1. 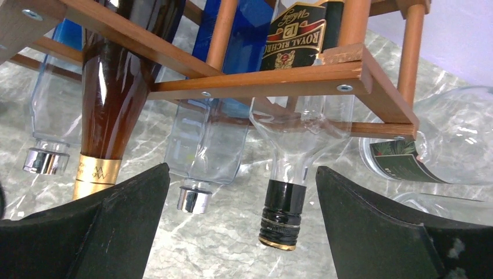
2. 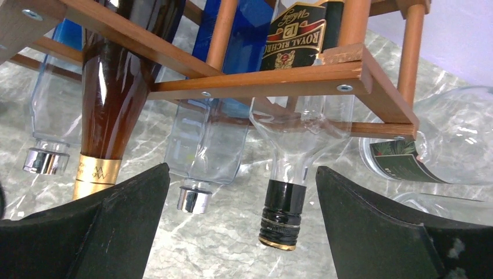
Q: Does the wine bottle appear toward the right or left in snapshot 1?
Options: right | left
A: right
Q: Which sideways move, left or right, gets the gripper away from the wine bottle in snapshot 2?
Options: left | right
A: left
